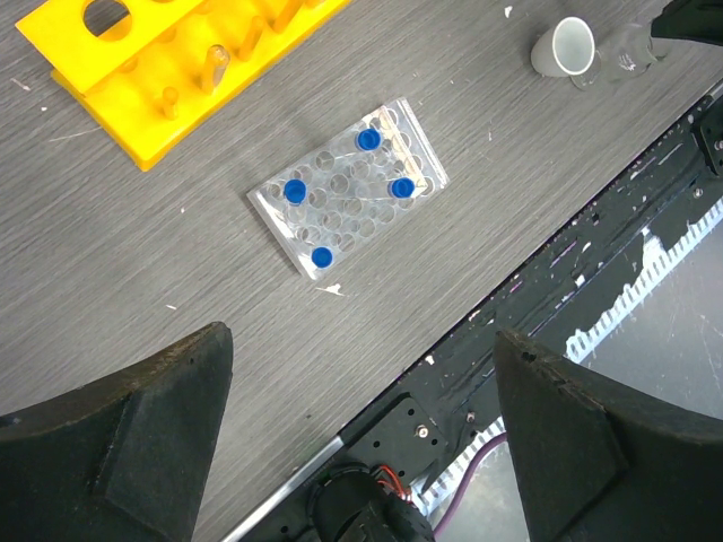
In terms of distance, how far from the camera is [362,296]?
403mm

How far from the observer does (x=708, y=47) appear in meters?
0.504

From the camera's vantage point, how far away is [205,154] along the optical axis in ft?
1.134

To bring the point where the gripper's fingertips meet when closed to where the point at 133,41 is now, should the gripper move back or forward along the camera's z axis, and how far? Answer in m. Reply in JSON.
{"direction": "forward", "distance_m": 0.092}

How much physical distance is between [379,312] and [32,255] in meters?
0.250

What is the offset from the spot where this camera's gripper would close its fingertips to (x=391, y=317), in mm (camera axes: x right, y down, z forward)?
(26, 21, 266)

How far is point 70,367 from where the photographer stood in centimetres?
33.3

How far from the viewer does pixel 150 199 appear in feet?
1.105

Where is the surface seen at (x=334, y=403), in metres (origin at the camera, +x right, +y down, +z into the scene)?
(-0.022, 0.111, 0.406)

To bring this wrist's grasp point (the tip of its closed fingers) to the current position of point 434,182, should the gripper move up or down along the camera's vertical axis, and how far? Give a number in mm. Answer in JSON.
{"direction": "up", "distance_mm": 85}

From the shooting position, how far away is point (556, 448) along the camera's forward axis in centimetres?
9.7

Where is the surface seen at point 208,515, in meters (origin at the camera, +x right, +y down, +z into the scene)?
(-0.120, 0.192, 0.380)

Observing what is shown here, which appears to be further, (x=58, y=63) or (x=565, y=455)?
(x=58, y=63)

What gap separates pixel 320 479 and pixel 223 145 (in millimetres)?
277

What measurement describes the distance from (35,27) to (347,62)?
20.7 centimetres

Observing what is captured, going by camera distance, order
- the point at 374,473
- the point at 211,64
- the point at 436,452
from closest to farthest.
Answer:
the point at 211,64 → the point at 374,473 → the point at 436,452

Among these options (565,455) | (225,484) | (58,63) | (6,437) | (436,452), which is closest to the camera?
(6,437)

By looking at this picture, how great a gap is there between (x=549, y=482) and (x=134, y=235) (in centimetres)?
31.3

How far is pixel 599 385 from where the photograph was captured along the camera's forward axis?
9.4cm

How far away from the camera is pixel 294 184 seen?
290 mm

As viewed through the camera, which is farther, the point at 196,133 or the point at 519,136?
the point at 519,136

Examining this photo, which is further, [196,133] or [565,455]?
[196,133]

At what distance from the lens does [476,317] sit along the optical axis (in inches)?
17.49

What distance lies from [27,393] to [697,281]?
64.4cm

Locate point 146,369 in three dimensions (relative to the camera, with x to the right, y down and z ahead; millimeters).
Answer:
(-46, 21, 104)

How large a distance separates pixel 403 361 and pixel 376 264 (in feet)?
0.296

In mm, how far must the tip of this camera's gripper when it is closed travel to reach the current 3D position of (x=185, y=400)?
56
